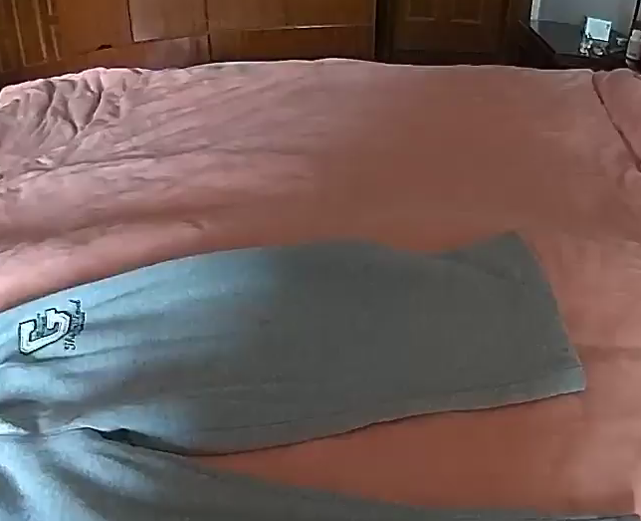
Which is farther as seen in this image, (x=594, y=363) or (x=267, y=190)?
(x=267, y=190)

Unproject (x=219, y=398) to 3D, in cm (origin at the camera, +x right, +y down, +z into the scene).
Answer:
(-9.8, 12.8, 57.4)

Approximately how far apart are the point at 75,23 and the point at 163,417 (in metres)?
3.007

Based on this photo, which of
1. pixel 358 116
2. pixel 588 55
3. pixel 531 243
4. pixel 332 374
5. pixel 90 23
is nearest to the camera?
pixel 332 374

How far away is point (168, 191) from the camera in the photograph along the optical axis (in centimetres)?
102.3

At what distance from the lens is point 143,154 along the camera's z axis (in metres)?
1.200

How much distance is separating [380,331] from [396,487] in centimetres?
17.7

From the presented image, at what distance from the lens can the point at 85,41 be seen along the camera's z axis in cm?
299.1

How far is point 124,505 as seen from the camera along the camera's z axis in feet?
1.587

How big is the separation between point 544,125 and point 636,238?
1.981 feet

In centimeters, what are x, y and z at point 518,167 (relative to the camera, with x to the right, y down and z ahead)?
(36.3, -18.3, 111.3)

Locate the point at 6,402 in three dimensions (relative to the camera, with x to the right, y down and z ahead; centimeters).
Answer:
(-34.6, 13.5, 59.7)

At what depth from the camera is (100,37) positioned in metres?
2.973

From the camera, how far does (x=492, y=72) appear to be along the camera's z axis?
1.643m

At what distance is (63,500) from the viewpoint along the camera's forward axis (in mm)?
492

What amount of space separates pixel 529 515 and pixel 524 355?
180 millimetres

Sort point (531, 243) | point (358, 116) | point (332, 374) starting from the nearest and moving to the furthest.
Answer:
point (332, 374), point (531, 243), point (358, 116)

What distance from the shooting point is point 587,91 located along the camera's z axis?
5.033ft

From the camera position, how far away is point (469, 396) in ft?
1.834

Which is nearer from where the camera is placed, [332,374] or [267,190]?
[332,374]

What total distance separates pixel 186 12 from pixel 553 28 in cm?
175.0

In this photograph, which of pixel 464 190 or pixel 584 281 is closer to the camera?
pixel 584 281

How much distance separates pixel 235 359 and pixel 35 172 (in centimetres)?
82.1
